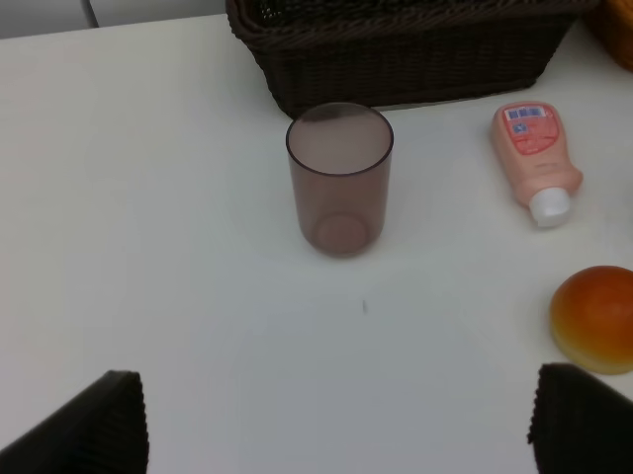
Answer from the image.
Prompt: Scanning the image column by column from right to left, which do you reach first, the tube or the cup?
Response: the tube

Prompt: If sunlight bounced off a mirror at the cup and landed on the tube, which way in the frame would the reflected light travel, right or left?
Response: right

